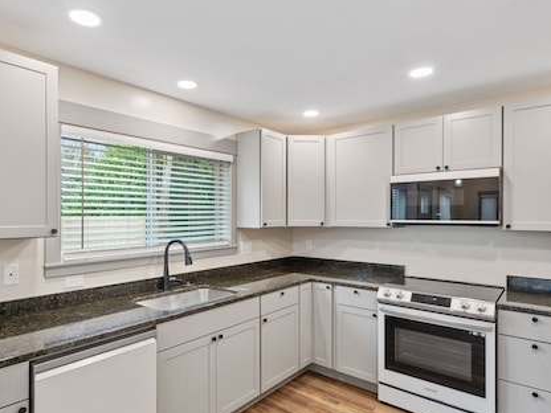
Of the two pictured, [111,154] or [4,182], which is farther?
[111,154]

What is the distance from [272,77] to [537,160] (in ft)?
6.40

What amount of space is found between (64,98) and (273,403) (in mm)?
2702

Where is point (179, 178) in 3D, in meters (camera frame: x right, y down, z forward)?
(-0.83, -0.24, 2.95)

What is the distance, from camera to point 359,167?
3.43 meters

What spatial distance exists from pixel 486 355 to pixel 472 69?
75.6 inches

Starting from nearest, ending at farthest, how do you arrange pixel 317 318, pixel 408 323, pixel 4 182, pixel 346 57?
pixel 4 182
pixel 346 57
pixel 408 323
pixel 317 318

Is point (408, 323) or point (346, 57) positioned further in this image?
point (408, 323)

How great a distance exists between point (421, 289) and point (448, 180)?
2.92ft

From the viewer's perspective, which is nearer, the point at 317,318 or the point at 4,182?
the point at 4,182

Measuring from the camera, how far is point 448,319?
2.57 meters

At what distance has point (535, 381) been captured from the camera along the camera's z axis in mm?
2340

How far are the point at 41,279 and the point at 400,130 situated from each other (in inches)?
117

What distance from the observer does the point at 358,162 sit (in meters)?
3.44

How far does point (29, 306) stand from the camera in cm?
197

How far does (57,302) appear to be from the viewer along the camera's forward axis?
2093mm

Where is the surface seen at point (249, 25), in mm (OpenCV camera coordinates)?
(-140, -929, 1830)

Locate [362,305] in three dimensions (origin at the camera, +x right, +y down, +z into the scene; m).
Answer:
(0.73, 0.85, 3.07)

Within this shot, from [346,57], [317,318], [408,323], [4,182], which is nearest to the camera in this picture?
[4,182]

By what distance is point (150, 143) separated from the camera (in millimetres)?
2654

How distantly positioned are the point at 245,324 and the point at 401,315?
3.94 feet

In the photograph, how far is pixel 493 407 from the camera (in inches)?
94.9

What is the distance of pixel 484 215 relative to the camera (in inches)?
107
